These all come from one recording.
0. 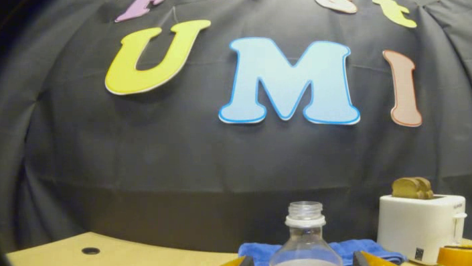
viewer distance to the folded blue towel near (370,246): 34 centimeters
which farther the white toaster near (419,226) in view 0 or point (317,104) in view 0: Point (317,104) in view 0
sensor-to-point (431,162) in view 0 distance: 45 centimeters
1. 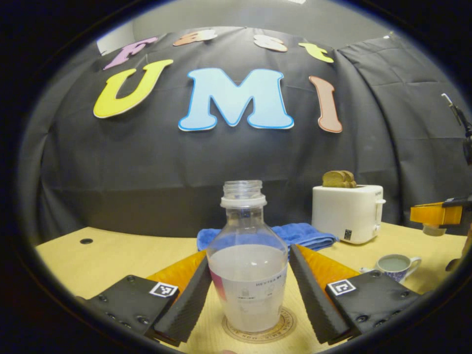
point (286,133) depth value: 48 centimeters
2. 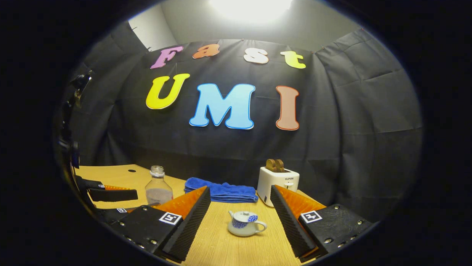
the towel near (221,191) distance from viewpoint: 45 centimeters
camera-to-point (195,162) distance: 59 centimeters
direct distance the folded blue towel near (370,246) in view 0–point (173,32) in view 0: 96 centimeters
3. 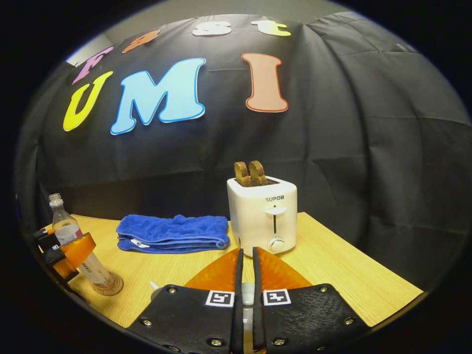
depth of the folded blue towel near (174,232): 35 centimeters
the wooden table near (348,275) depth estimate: 16 centimeters
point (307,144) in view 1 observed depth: 48 centimeters
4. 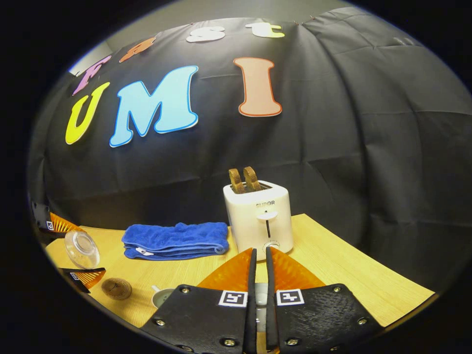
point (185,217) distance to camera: 47 centimeters
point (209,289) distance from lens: 7 centimeters
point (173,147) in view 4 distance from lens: 44 centimeters
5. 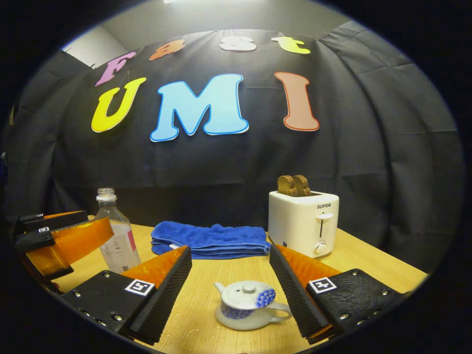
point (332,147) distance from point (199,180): 50 centimeters
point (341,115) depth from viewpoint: 49 centimeters
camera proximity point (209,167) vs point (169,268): Point (169,268)
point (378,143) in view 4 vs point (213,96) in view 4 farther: Point (213,96) in view 4
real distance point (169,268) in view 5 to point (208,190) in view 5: 39 centimeters
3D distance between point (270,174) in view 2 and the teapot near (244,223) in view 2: 24 centimeters
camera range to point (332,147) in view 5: 50 centimeters
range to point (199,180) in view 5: 48 centimeters
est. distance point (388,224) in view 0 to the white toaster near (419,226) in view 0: 10 centimeters
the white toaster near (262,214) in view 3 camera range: 26 centimeters
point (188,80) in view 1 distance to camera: 47 centimeters
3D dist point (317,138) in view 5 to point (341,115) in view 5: 18 centimeters
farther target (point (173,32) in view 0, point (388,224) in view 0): Point (173,32) in view 0
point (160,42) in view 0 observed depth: 69 centimeters
